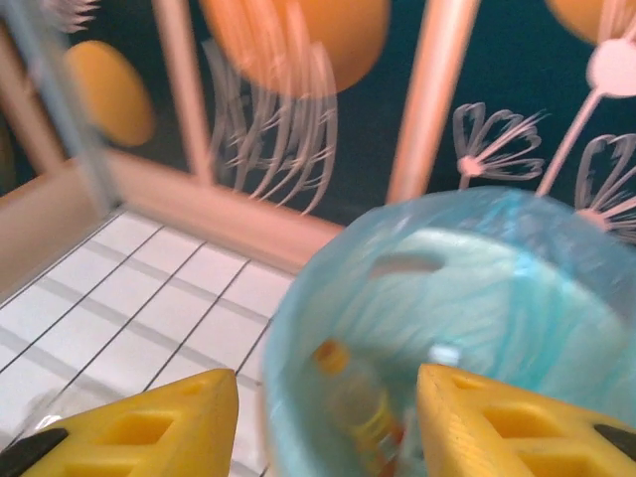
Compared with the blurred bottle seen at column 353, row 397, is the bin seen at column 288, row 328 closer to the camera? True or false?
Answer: true
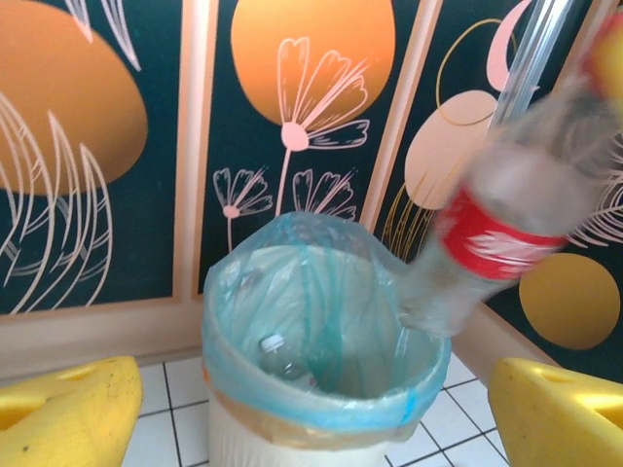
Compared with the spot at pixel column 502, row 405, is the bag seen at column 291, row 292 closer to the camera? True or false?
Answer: false
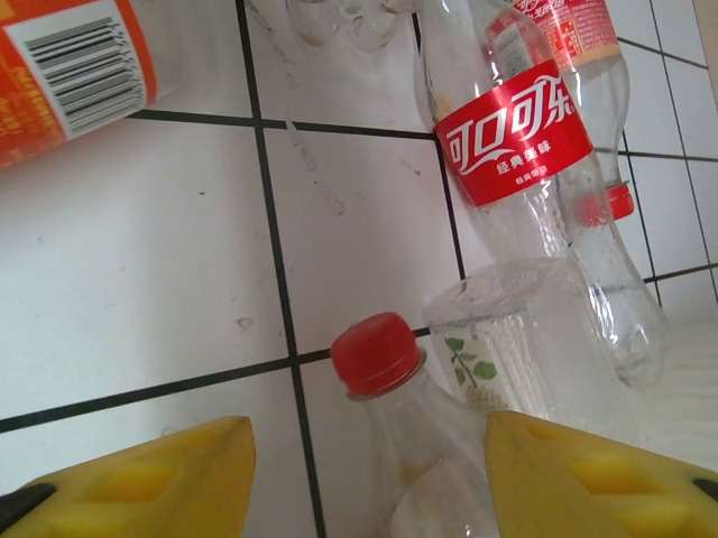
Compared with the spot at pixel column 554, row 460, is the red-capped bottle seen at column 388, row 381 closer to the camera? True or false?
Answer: false
